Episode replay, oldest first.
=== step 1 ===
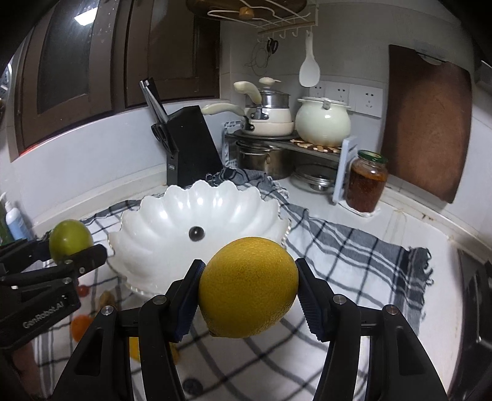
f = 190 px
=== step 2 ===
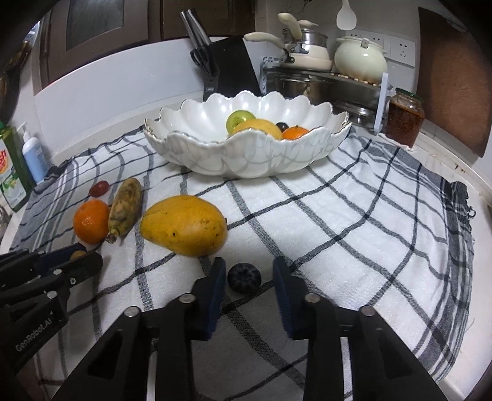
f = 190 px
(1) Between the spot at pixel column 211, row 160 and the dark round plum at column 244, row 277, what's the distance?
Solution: 4.2in
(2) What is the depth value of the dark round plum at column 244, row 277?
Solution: 4.5in
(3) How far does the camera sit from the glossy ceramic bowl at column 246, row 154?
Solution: 6.0in
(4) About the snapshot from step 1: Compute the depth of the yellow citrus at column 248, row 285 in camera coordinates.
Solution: 3.2in
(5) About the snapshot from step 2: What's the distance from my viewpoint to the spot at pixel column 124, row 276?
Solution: 4.9in
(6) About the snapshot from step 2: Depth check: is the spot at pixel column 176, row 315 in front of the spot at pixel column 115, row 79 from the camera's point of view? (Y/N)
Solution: Y
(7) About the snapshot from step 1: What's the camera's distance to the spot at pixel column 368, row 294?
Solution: 8.8in
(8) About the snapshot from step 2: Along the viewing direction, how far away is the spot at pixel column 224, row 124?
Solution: 13.1in
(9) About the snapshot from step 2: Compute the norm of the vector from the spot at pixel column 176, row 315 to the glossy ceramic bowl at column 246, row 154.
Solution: 5.0in
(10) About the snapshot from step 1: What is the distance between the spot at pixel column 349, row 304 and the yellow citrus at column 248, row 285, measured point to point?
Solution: 1.8in
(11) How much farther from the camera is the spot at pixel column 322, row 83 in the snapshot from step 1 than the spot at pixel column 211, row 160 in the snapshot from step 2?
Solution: 12.4in
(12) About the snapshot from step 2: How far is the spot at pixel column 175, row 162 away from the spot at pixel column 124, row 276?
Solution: 5.5in
